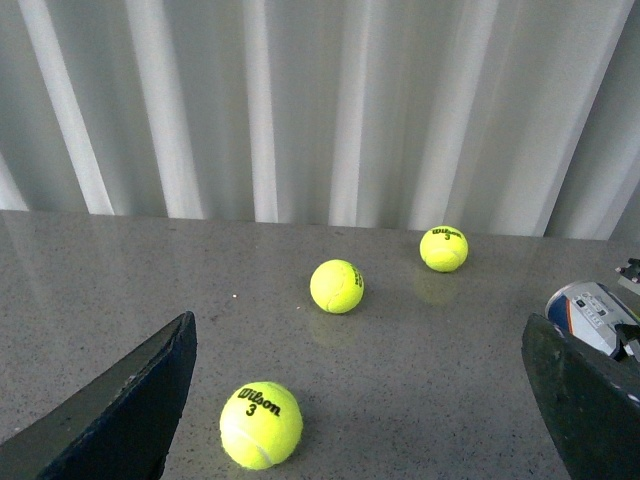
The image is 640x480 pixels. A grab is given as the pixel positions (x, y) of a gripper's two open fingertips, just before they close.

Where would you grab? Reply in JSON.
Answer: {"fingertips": [[413, 244], [473, 258]]}

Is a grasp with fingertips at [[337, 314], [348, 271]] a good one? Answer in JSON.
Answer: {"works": true}

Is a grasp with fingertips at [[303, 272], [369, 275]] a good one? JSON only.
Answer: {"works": false, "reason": "slips"}

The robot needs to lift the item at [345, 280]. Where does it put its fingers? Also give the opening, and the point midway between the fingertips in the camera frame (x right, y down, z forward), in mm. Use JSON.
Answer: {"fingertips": [[303, 288], [369, 288]], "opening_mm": 83, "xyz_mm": [22, 53, 502]}

